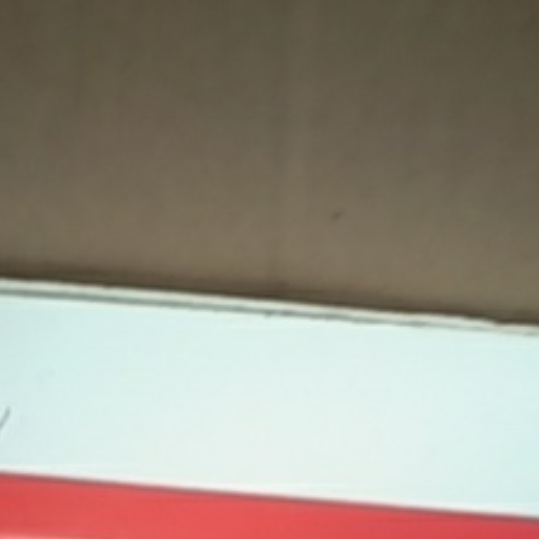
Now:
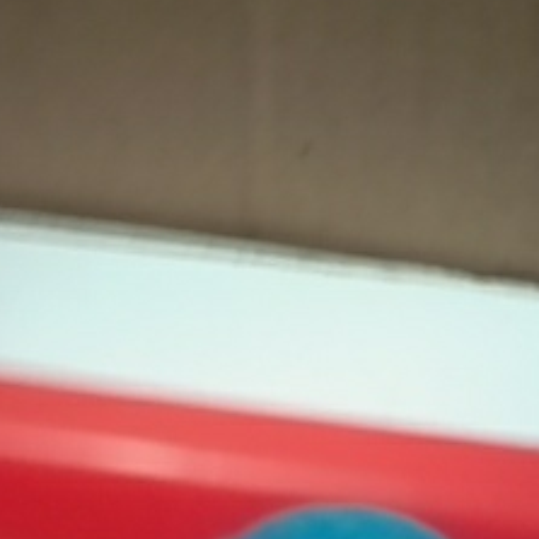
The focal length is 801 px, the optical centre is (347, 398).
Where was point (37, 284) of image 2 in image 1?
[75, 353]
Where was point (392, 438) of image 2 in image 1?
[456, 521]
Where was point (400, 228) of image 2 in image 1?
[424, 282]
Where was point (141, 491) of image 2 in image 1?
out of view
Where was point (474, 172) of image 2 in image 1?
[499, 232]
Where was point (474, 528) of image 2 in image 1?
out of view
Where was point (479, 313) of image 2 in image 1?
[502, 358]
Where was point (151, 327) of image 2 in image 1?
[192, 393]
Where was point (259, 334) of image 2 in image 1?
[297, 394]
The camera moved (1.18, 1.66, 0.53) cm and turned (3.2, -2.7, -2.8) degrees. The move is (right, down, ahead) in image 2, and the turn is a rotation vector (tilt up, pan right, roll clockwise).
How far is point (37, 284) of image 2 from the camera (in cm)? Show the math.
Same point in image 1: (75, 353)
Lens distortion: small
With the camera's turn undone = (75, 353) rotated by (-3.2, 2.7, 2.8) degrees = (118, 386)
Parallax in y = 386 − 284 = 102 px
Pixels from centre = 386 − 398 = -12 px
Depth = (focal length × move down − pixels from centre × move ahead) / parallax = (801 × 1.66 − (-12) × 0.53) / 102 = (1329.66 − (-6.36)) / 102 = 1336.02 / 102 = 13.1 cm
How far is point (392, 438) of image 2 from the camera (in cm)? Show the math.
Same point in image 1: (456, 521)
Lens distortion: small
With the camera's turn undone = (456, 521) rotated by (-3.2, 2.7, 2.8) degrees = (489, 575)
Parallax in y = 575 − 438 = 137 px
Pixels from centre = 575 − 398 = 177 px
Depth = (focal length × move down − pixels from centre × move ahead) / parallax = (801 × 1.66 − 177 × 0.53) / 137 = (1329.66 − 93.81) / 137 = 1235.85 / 137 = 9.0 cm
